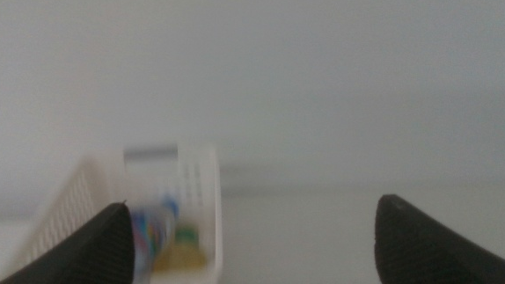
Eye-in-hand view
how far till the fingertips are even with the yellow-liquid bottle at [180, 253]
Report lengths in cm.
Approx. 29.9 centimeters.
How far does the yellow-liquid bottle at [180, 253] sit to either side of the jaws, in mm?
78 millimeters to the left or so.
